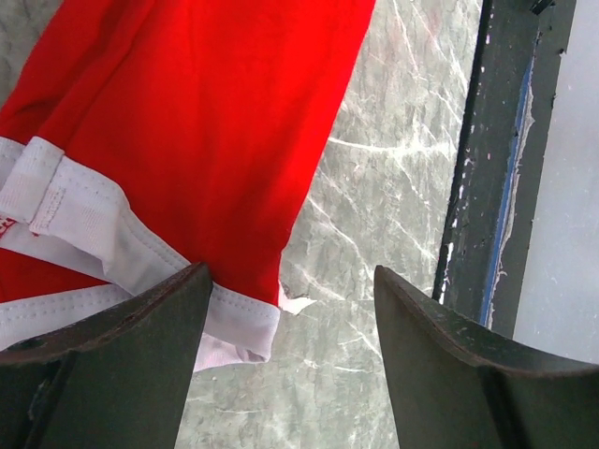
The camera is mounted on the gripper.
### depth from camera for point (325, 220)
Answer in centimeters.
19.9

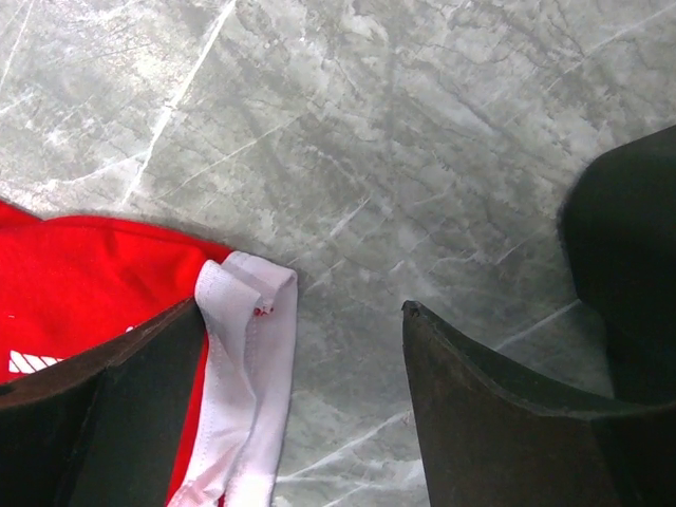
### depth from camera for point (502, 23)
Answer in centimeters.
14.1

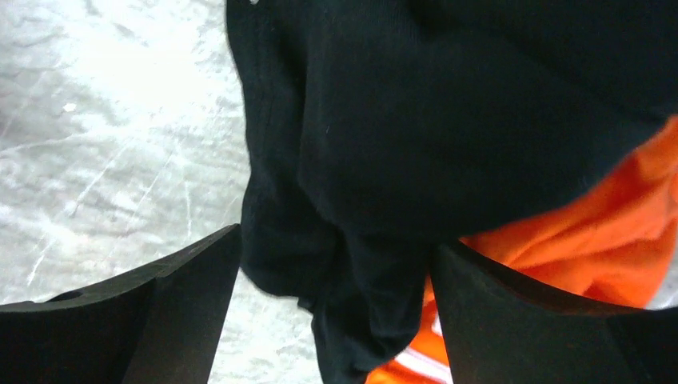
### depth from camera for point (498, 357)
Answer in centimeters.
7.1

